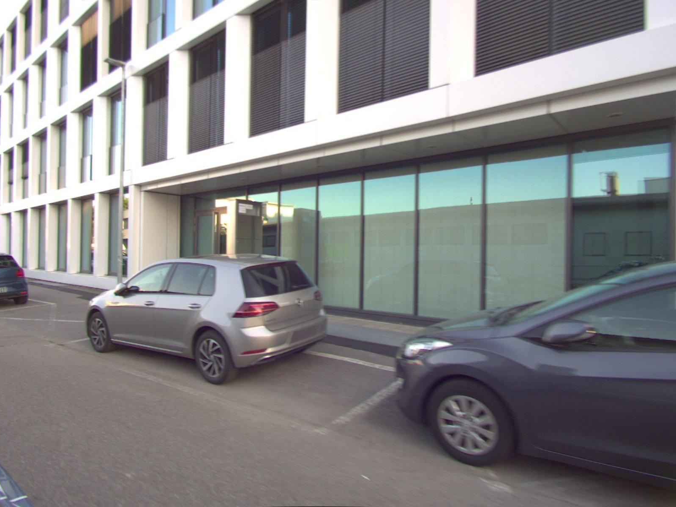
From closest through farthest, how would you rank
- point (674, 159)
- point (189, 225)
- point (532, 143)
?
point (674, 159) < point (532, 143) < point (189, 225)

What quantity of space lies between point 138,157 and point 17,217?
44.4 ft

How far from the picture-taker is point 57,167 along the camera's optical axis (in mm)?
18087

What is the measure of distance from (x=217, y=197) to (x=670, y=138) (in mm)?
11686

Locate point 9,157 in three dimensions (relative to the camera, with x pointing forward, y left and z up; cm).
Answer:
(2313, 1873, 531)

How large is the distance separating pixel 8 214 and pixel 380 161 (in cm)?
2439

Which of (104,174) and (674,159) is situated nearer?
(674,159)

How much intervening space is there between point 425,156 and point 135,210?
9251 millimetres

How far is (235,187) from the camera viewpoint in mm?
12013

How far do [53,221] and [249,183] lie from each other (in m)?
12.0

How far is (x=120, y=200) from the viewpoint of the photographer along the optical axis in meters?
14.1

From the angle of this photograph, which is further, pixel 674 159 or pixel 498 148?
pixel 498 148

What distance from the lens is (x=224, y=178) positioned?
10.7m

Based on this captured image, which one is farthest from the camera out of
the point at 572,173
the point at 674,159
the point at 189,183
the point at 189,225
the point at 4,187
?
the point at 4,187

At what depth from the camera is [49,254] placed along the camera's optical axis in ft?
58.8

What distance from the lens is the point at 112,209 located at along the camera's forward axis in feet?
48.7

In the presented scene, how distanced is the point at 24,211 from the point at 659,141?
26.0 metres

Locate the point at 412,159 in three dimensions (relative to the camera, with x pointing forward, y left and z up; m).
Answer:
(8.43, -1.48, 1.82)

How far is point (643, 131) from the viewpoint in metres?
6.44

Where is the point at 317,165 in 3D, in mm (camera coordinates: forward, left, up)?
(9181, 455, 1861)

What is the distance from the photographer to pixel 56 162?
59.3 ft

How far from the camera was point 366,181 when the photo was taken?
8.98m

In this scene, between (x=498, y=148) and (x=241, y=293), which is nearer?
(x=241, y=293)
